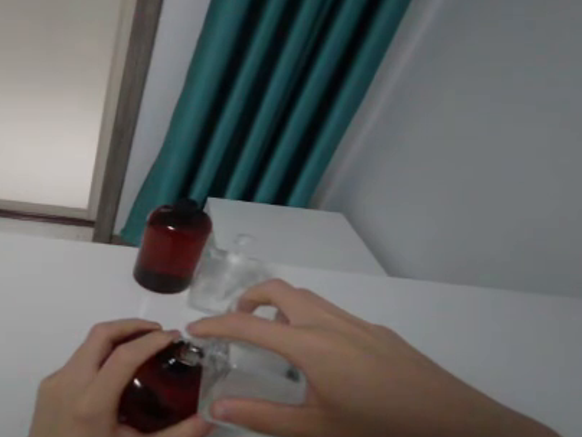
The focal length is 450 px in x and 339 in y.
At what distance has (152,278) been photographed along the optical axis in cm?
54.0

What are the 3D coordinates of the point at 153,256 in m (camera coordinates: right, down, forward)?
(-0.152, 0.059, 0.505)

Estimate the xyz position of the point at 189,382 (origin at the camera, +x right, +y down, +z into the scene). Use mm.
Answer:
(-67, 137, 312)

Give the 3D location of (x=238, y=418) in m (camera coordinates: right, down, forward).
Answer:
(-0.031, 0.137, 0.268)

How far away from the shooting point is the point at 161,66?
109.5cm

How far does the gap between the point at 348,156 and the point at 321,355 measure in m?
1.307

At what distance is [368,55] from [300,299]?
1.001 meters

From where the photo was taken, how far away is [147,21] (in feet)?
3.360

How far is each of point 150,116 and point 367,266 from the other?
79.5 cm

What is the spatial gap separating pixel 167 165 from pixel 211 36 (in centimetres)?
50.9

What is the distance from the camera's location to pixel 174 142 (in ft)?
4.003

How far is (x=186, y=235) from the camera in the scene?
49.4 centimetres

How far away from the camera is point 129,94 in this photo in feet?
3.844

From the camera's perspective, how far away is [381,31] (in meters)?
1.064

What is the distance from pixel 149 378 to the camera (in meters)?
0.303

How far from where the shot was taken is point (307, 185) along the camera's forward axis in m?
1.414
